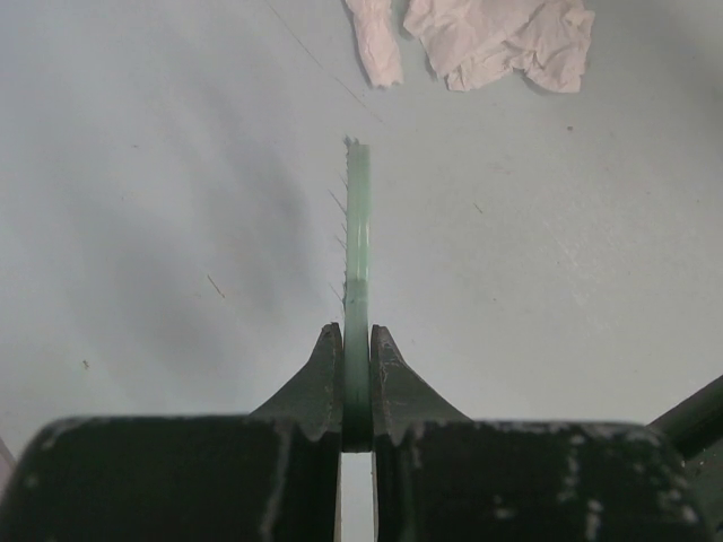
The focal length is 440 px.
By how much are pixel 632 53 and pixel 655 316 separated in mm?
227

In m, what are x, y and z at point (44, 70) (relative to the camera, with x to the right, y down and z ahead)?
(-0.288, -0.183, 0.393)

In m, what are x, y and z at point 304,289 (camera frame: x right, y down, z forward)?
(-0.053, 0.013, 0.387)

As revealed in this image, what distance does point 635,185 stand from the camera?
0.377 metres

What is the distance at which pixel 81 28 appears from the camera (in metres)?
0.392

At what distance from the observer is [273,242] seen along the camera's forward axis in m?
0.387

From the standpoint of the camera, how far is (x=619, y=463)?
0.041m

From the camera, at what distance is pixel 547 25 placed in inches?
14.84

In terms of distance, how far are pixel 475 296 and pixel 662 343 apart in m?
0.167

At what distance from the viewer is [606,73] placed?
1.235ft

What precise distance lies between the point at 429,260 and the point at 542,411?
0.164 m

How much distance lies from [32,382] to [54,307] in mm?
71

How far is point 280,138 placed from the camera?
387 mm

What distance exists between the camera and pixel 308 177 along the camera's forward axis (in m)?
0.386

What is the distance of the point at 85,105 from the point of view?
0.392 m

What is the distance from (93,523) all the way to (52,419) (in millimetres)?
450

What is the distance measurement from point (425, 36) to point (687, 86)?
0.228 m

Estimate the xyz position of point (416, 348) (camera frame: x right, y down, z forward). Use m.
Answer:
(0.044, 0.064, 0.384)
